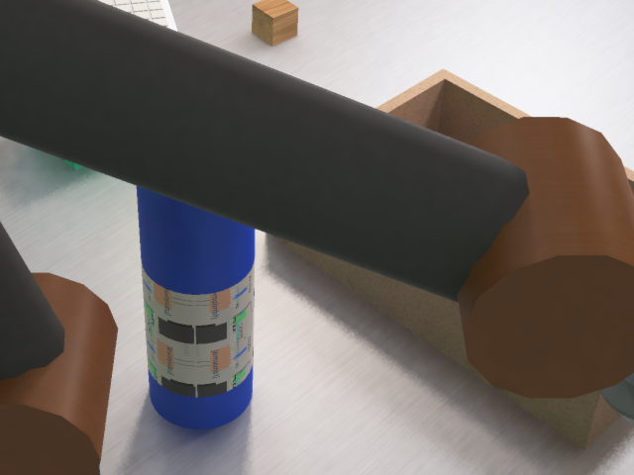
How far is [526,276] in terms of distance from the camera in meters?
0.61

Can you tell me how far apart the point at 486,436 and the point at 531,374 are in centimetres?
41.1

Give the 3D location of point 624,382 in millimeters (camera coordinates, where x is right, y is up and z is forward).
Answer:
(189, -89, 774)

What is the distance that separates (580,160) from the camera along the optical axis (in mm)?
658

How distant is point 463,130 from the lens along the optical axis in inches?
52.71

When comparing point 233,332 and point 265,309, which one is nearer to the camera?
point 233,332

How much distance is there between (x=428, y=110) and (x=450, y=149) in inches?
27.40

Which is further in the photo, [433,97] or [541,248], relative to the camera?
[433,97]

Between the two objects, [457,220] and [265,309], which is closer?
[457,220]

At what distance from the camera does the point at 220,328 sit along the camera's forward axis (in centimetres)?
97.5

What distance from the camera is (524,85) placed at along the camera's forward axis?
145.4cm

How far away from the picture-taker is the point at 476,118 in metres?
1.32

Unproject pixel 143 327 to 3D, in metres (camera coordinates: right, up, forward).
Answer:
(-0.156, -0.081, 1.134)

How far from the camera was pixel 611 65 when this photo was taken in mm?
1493

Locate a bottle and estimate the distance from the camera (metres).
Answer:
(196,311), 0.957 metres

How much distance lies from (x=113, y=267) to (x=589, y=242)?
2.188ft

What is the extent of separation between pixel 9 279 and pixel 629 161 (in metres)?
0.81

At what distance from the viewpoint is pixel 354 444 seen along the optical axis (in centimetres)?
104.3
